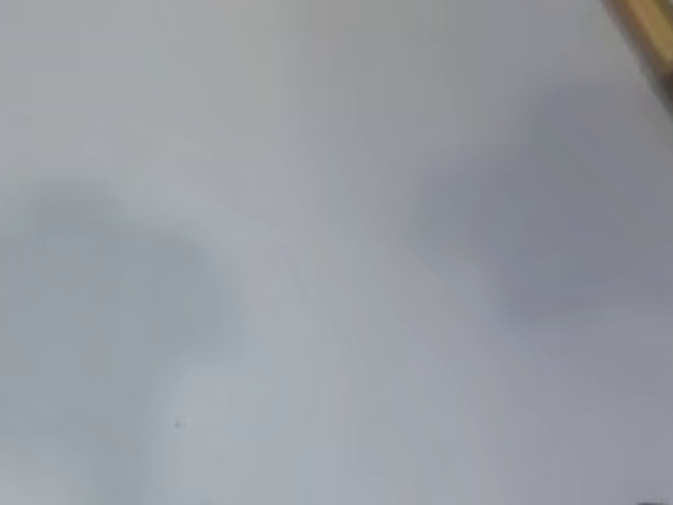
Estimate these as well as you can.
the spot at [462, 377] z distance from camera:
0.268m
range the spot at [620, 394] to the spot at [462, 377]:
0.045m
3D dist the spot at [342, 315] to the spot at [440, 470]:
0.049m
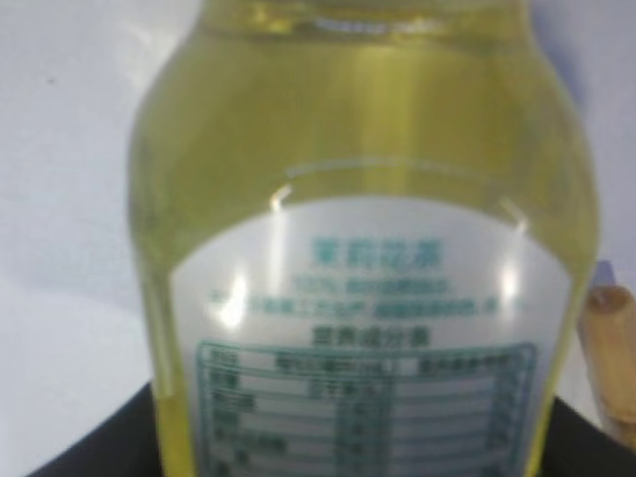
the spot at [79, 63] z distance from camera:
0.107m
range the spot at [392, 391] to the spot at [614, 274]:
0.088m
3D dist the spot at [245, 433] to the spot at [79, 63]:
0.077m
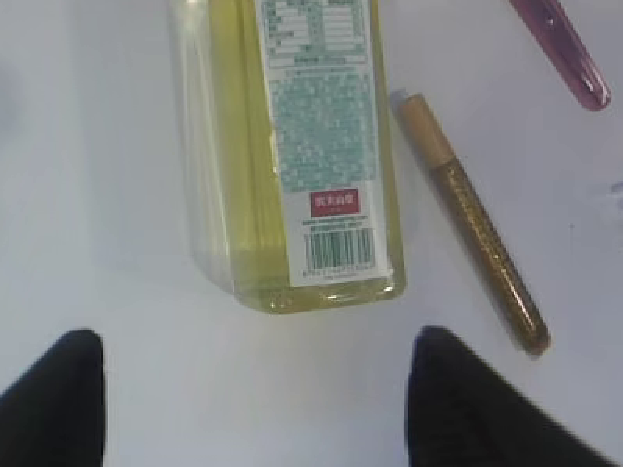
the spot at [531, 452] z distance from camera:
0.087m
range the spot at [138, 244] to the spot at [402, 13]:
0.158m
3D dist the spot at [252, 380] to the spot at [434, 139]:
0.130m
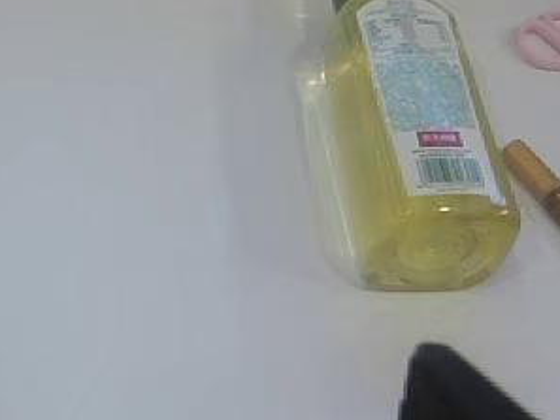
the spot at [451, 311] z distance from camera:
0.421m
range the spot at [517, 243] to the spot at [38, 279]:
0.221m
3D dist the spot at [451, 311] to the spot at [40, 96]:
0.223m
